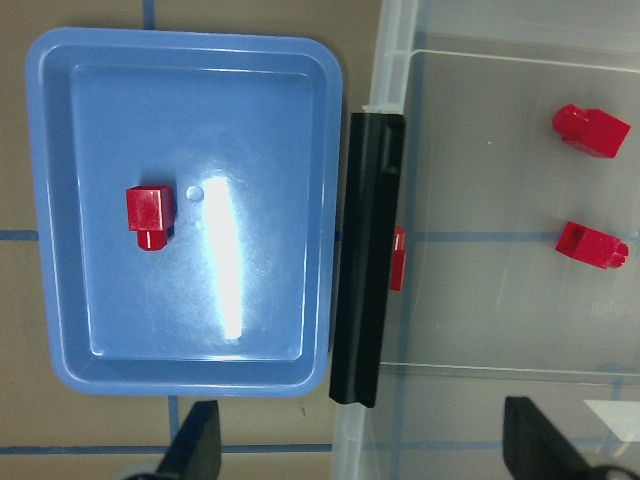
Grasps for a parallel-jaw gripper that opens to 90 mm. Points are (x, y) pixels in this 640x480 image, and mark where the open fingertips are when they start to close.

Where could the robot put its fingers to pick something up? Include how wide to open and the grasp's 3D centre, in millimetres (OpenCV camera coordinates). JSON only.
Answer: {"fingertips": [[114, 208], [194, 222]], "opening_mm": 75, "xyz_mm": [-160, -22, 436]}

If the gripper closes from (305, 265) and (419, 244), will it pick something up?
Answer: Yes

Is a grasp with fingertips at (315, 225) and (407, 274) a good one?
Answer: Yes

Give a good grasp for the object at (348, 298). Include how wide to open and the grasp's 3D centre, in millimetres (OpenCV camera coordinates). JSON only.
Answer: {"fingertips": [[320, 254], [401, 258]], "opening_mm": 53, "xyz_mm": [24, 11, 300]}

